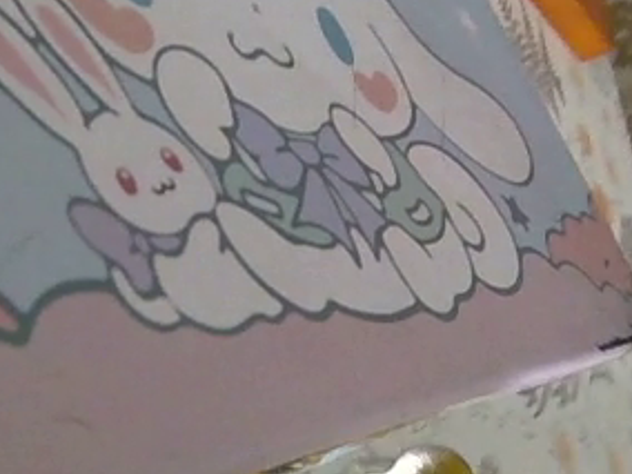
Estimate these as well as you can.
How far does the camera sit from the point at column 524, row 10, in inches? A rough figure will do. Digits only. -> 19
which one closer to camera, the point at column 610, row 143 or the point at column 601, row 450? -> point at column 601, row 450
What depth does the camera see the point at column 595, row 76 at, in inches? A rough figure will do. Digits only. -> 22
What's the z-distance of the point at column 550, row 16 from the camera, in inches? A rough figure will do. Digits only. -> 20
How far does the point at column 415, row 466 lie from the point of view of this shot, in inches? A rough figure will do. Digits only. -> 5
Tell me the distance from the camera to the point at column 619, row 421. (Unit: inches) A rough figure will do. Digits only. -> 17
